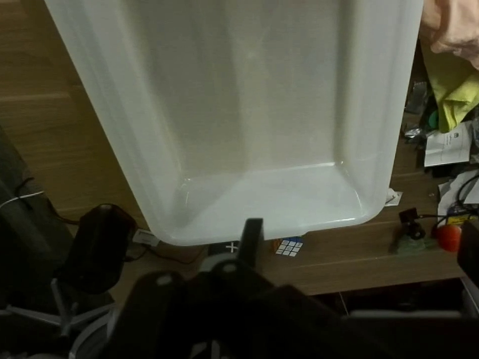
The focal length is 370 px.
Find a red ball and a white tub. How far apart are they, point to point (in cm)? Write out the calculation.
Red ball: at (450, 238), depth ≈ 103.4 cm
White tub: at (272, 204), depth ≈ 46.1 cm
Difference in the image plane ≈ 48.7 cm
Depth difference = 103.4 − 46.1 = 57.3 cm
Straight-line distance = √(difference in the image plane² + depth difference²) = √(48.7² + 57.3²) = 75.2 cm
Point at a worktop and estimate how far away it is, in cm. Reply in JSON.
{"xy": [352, 269], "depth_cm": 117.2}
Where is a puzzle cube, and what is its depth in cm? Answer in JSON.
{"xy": [289, 246], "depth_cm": 95.6}
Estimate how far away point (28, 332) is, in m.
2.301
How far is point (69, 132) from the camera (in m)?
0.713
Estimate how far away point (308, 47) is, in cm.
39.5
